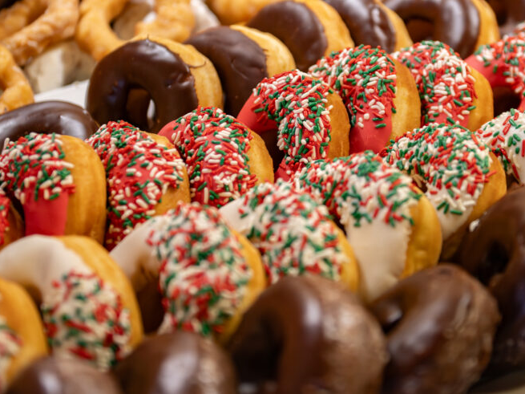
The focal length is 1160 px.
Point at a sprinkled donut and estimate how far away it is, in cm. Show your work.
Position in the image: (450, 175)
Opposite edges: (417, 130), (479, 216)
Apparent size = √((479 − 417)² + (216 − 130)²) = 106 px
Real size ≈ 5.8 cm
Distance = focal length × real size / apparent size = 1160 × 5.8 / 106 = 63.5 cm
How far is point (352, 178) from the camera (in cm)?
62.4
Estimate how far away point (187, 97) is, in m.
0.753
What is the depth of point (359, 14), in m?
0.816
